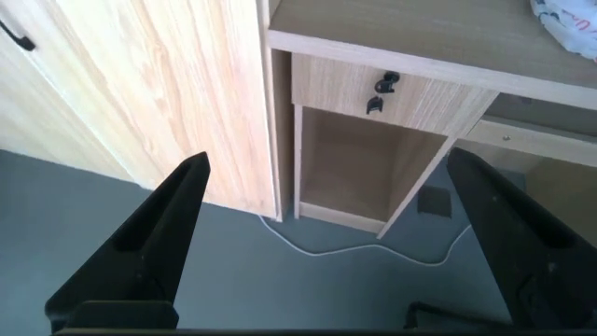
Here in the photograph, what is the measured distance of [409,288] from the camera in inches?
35.44

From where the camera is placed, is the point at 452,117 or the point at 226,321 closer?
the point at 452,117

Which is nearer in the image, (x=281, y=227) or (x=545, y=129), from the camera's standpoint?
(x=545, y=129)

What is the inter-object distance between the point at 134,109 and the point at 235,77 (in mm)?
262

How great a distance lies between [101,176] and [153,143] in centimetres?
64.0

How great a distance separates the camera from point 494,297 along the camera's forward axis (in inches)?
35.72

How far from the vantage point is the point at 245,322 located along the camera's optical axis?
832 millimetres

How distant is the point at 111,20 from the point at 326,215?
0.690 meters

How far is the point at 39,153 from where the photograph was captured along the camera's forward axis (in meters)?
0.950

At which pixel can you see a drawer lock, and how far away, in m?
(381,89), 0.426 m

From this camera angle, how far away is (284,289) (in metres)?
0.876

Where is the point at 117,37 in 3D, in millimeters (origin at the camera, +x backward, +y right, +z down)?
(-456, -268, -207)

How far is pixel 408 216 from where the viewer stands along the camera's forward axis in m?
1.008

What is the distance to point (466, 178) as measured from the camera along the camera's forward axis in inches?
4.59

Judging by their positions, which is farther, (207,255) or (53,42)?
(207,255)

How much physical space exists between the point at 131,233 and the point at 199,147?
1.970 feet

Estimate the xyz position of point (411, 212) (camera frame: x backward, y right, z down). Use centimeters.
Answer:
(-101.7, 38.2, 12.1)

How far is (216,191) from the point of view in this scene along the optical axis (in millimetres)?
857
